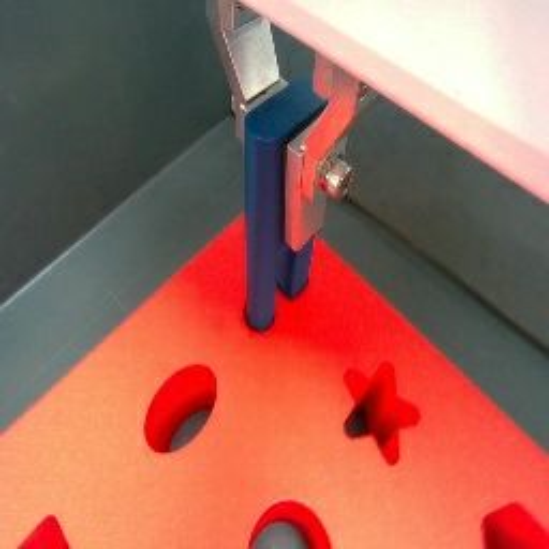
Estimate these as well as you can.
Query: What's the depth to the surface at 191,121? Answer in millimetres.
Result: ~310 mm
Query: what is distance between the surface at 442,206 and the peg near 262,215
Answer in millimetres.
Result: ~186 mm
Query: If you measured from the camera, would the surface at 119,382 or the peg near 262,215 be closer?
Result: the peg near 262,215
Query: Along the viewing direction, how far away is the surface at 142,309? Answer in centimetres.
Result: ~17.9 cm
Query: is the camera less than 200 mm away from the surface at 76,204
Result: nope
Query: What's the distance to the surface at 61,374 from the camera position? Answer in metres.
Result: ~0.211 m
